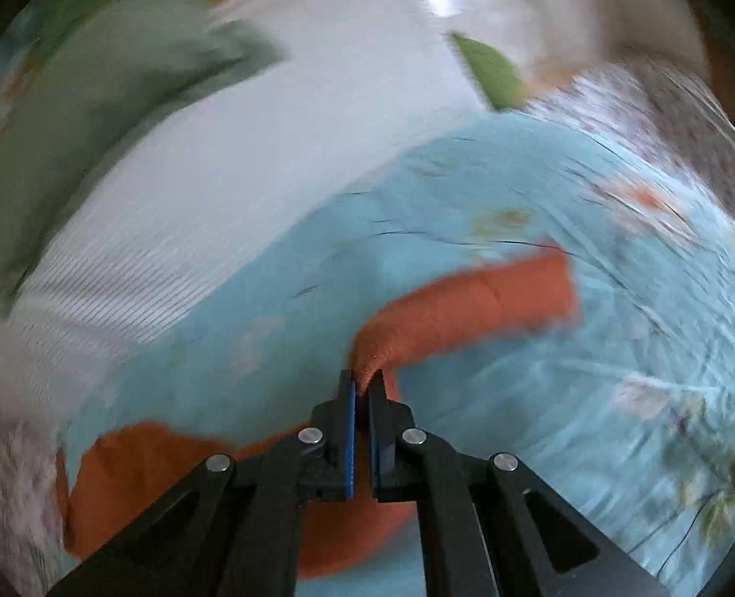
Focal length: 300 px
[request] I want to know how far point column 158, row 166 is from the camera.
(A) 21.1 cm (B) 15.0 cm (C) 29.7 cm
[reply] C
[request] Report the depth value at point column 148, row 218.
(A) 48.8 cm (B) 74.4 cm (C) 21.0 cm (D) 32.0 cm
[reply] D
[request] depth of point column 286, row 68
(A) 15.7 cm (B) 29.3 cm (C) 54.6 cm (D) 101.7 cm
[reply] B
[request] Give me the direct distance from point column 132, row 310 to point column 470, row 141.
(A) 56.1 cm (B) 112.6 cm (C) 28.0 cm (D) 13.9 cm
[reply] A
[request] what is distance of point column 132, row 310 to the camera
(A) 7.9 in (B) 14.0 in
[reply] B
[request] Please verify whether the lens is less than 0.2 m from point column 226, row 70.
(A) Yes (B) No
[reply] B
